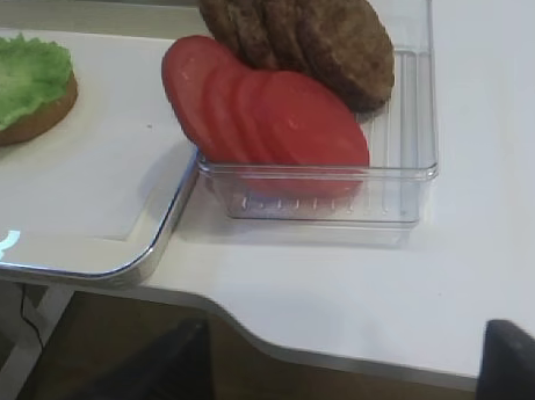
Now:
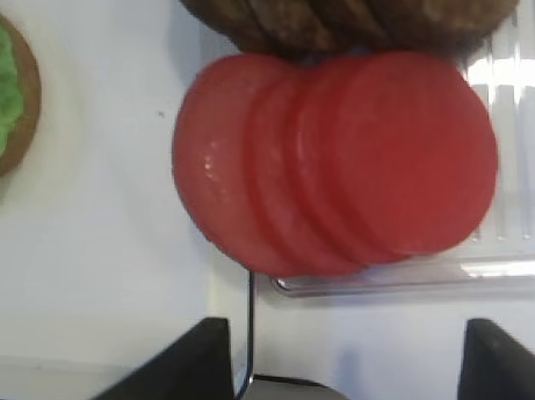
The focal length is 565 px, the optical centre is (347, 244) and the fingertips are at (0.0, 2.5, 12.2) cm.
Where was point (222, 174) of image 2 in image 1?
[191, 76]
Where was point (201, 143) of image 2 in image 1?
[183, 57]
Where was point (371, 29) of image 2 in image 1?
[300, 58]
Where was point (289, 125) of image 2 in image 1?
[239, 81]
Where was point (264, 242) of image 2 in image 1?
[203, 121]
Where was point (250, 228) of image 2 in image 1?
[198, 109]
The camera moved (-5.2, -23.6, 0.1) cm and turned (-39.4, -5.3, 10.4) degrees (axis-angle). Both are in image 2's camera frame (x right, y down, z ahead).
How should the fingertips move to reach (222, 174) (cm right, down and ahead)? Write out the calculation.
In image 1: (191, 76)
Lens distortion: small
Corrected for the turn = (191, 76) rotated by (39.4, 5.3, -10.4) degrees = (72, -504)
Shift in y = -504 - 174 = -678 px
Pixels from centre = -504 - 244 = -748 px
Depth = (focal length × move down - pixels from centre × move ahead) / shift = (565 × (-23.6) - (-748) × 0.1) / (-678) = (-13334 - (-74.8)) / (-678) = -13259.2 / (-678) = 19.6 cm
Right of the camera = (x - centre x) × depth / focal length = (222 - 347) × 19.6 / 565 = -4.3 cm
Down from the camera = (y - centre y) × depth / focal length = (174 - 244) × 19.6 / 565 = -2.4 cm
From the fingertips = (right, down, depth) - fingertips = (-4.3, -2.4, 19.6) - (0.0, 2.5, 12.2) = (-4.3, -4.9, 7.4) cm
Between the fingers? no
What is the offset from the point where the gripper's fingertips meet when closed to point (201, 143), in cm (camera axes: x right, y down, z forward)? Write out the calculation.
In image 1: (183, 57)
Lens distortion: small
Corrected for the turn = (183, 57) rotated by (39.4, 5.3, -10.4) degrees = (44, -549)
Shift in y = -549 - 143 = -692 px
Pixels from centre = -549 - 244 = -793 px
Depth = (focal length × move down - pixels from centre × move ahead) / shift = (565 × (-23.6) - (-793) × 0.1) / (-692) = (-13334 - (-79.3)) / (-692) = -13254.7 / (-692) = 19.2 cm
Right of the camera = (x - centre x) × depth / focal length = (201 - 347) × 19.2 / 565 = -5.0 cm
Down from the camera = (y - centre y) × depth / focal length = (143 - 244) × 19.2 / 565 = -3.4 cm
From the fingertips = (right, down, depth) - fingertips = (-5.0, -3.4, 19.2) - (0.0, 2.5, 12.2) = (-5.0, -5.9, 7.0) cm
Between the fingers? no
